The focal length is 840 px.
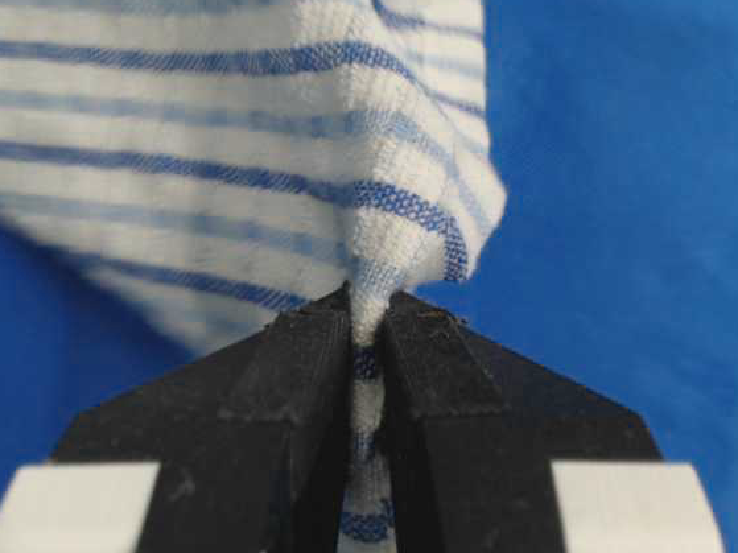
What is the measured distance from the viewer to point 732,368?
23.8 cm

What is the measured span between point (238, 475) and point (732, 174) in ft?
0.688

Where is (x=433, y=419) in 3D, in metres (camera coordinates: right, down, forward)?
(0.007, 0.016, 0.092)

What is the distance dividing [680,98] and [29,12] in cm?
18.2

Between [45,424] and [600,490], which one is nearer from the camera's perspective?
[600,490]

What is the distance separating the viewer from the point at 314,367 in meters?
0.109

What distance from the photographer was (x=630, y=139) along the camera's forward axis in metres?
0.245

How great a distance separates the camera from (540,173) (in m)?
0.242

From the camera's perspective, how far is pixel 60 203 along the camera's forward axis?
207 mm

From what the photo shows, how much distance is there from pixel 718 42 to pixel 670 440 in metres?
0.119

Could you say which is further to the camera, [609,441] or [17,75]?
[17,75]

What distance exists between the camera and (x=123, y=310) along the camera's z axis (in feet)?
0.722

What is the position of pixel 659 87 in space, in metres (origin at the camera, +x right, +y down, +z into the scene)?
(0.086, -0.056, 0.248)

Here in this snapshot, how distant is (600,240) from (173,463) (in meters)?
0.180

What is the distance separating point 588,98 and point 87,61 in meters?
0.140

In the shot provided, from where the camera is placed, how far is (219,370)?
0.107 metres

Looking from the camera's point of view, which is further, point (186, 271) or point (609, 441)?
point (186, 271)

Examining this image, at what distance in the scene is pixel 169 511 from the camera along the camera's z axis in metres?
0.075

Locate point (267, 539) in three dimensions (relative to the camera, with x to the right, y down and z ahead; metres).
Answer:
(-0.009, 0.024, 0.076)

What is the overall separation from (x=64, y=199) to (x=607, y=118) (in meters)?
0.153

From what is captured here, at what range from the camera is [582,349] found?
0.234 m
